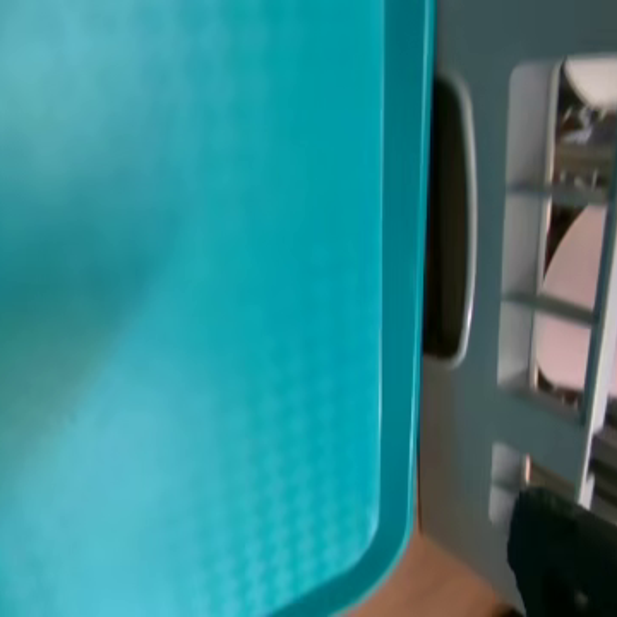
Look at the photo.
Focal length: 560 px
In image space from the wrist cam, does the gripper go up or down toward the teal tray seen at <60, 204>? Up from the camera's view.
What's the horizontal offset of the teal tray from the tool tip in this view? Roughly 68 mm left for the teal tray.
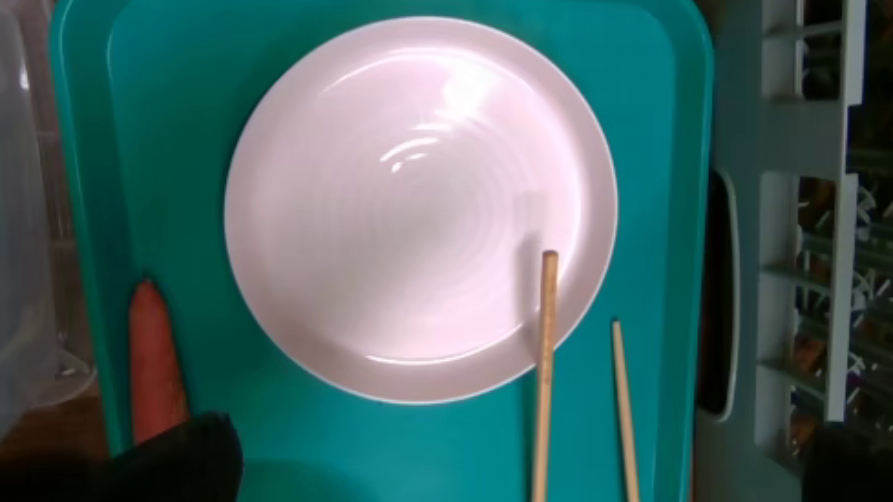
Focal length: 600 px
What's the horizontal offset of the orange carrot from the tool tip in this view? Roughly 165 mm left for the orange carrot.
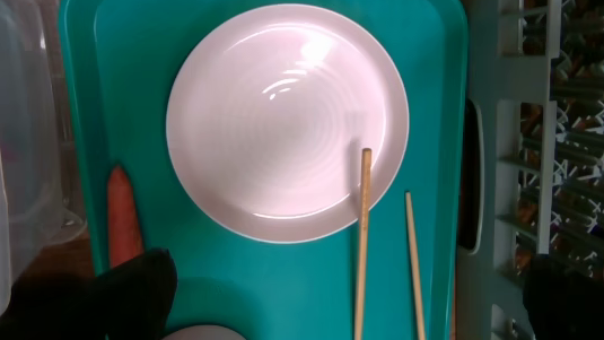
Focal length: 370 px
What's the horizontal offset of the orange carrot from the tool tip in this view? Roughly 163 mm left for the orange carrot.
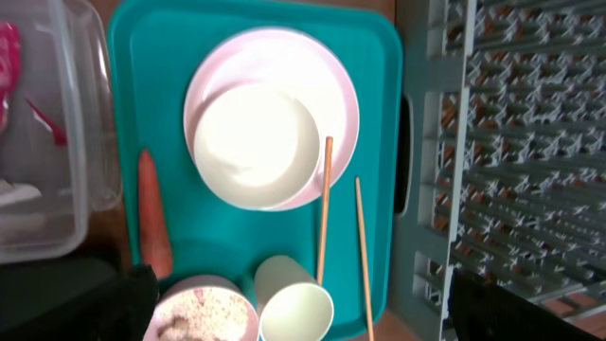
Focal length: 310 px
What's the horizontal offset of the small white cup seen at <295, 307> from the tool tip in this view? Roughly 8 mm left for the small white cup seen at <295, 307>.
